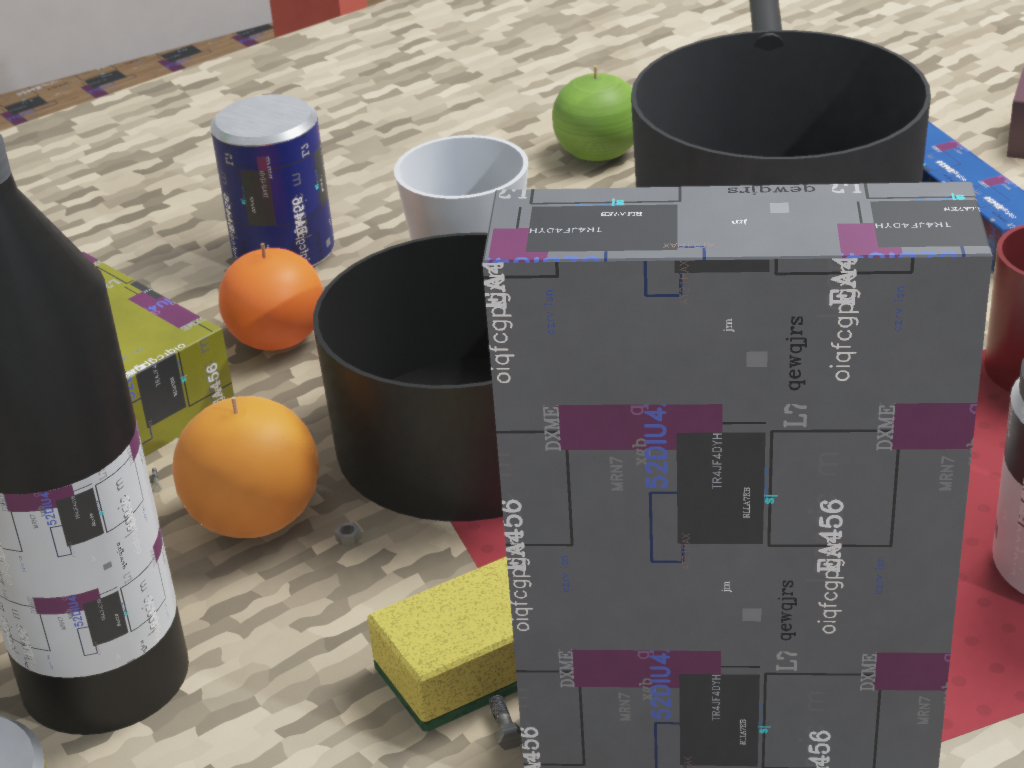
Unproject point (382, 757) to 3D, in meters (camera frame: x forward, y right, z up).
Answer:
(0.881, -0.064, -0.184)

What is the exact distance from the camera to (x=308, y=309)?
1.163 metres

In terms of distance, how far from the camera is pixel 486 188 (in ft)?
3.957

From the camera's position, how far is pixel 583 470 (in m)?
0.741

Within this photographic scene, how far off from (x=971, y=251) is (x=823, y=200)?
0.218ft

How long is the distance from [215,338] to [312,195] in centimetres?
17.9

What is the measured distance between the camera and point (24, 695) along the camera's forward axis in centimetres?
91.2

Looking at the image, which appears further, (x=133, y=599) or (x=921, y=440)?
(x=133, y=599)

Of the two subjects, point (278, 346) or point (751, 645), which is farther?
point (278, 346)

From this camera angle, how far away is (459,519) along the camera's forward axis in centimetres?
102.7

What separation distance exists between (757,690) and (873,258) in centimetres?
22.8

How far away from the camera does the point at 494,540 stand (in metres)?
1.012

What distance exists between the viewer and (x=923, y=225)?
689 mm

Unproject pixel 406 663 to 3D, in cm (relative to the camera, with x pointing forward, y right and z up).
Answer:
(88.1, -5.2, -13.8)

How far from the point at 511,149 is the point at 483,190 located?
0.042m

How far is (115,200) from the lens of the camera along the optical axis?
1.380 meters

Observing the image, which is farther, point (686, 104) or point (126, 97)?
point (126, 97)

